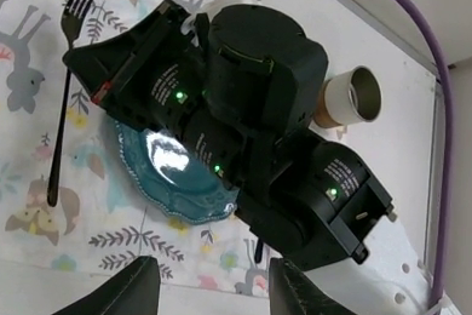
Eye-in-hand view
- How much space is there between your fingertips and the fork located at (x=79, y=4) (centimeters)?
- It measures 38.2 cm.
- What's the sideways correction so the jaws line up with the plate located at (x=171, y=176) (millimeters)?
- Estimate: 59 mm to the left.
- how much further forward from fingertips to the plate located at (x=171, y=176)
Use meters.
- Looks like 0.287 m.
